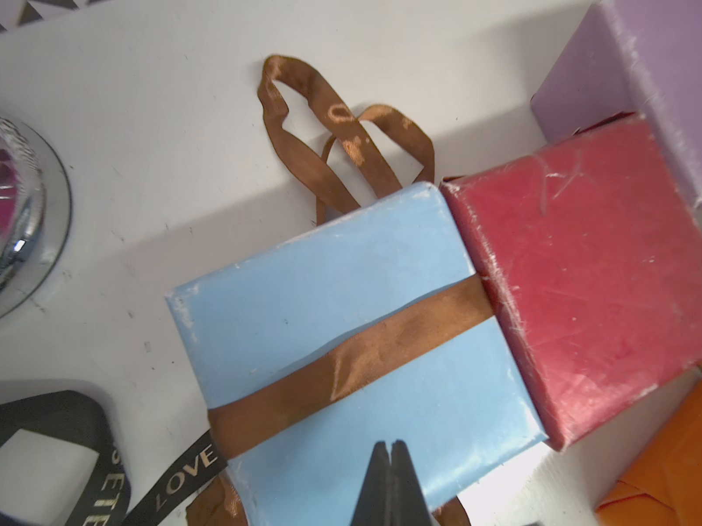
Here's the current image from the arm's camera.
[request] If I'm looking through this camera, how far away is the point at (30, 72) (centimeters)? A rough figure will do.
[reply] 24 cm
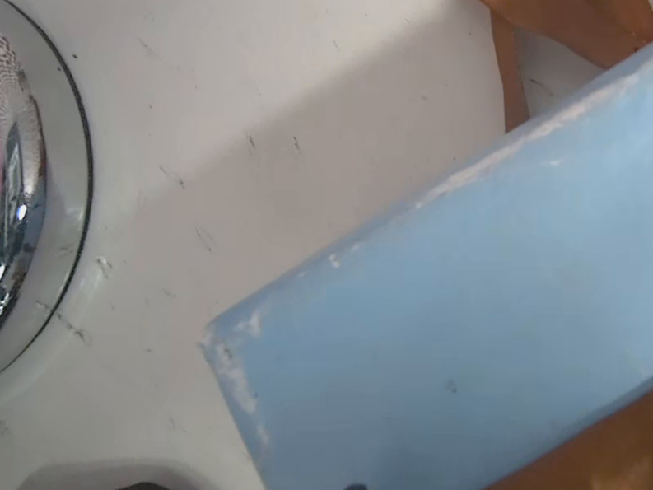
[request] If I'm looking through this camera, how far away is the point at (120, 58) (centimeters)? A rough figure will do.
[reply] 24 cm
